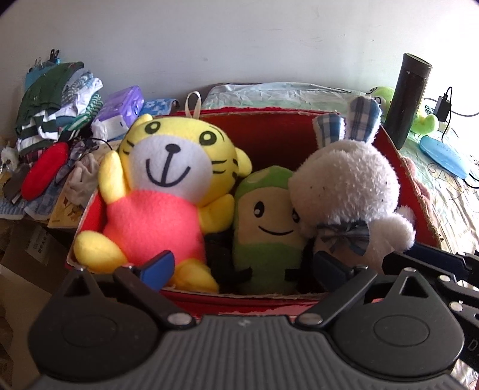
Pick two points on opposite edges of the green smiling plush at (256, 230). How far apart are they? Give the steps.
Physical size ~ 5.7 cm
Edges: (233, 230), (300, 230)
Apparent size = 300 - 233 = 67 px
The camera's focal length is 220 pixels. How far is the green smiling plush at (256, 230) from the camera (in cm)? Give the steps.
Distance from the camera = focal length * physical size / apparent size = 220 * 5.7 / 67 = 18.7 cm
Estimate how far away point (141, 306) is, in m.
0.066
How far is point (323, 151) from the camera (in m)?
0.157
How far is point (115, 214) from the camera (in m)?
0.164
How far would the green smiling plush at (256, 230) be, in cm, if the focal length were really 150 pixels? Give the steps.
Distance from the camera = focal length * physical size / apparent size = 150 * 5.7 / 67 = 12.8 cm
